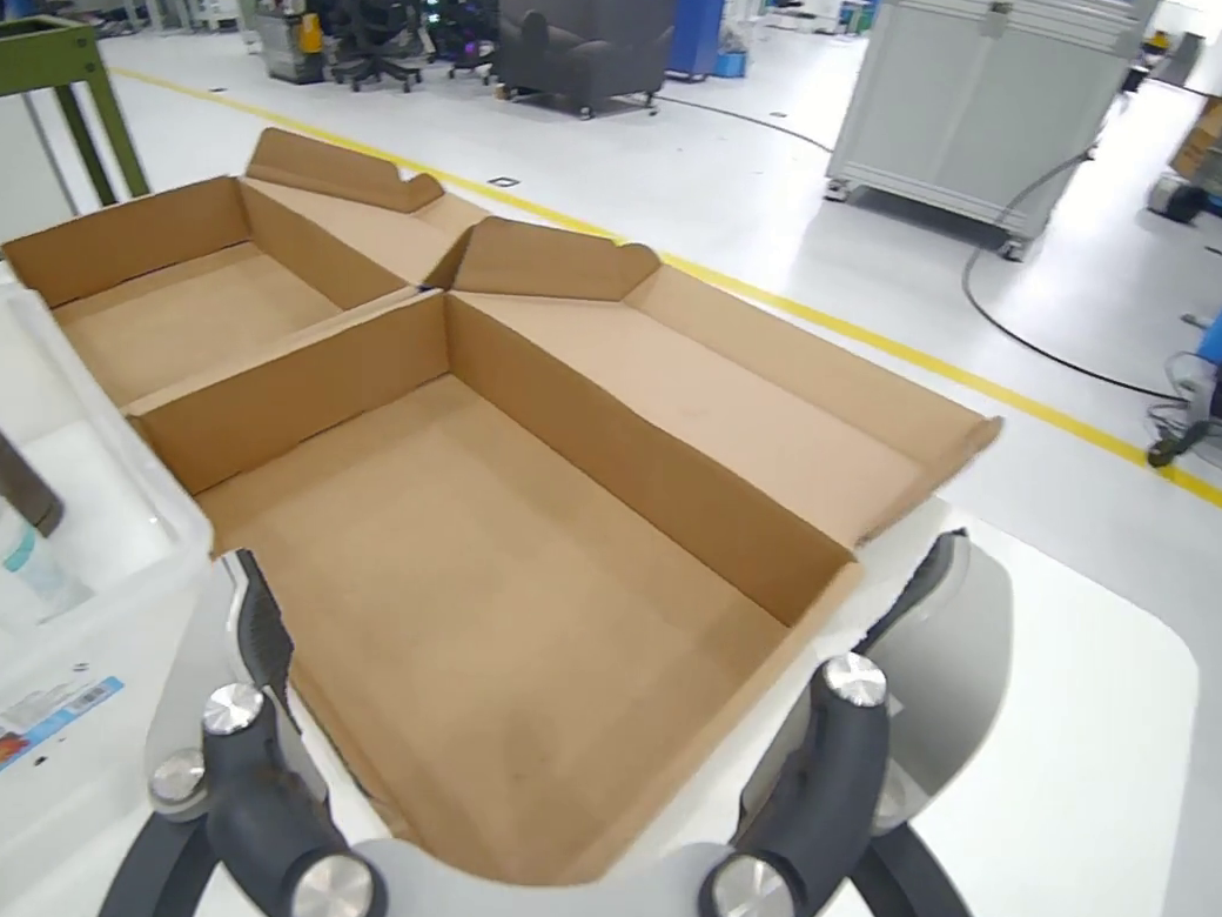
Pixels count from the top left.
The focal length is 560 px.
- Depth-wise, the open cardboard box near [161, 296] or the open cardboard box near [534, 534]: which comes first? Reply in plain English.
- Of the open cardboard box near [161, 296] and the open cardboard box near [534, 534], nearest the camera position is the open cardboard box near [534, 534].
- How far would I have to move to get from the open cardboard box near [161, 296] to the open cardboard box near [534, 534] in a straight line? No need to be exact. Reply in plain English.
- Measured point to point, the open cardboard box near [161, 296] and the open cardboard box near [534, 534] are 440 mm apart.
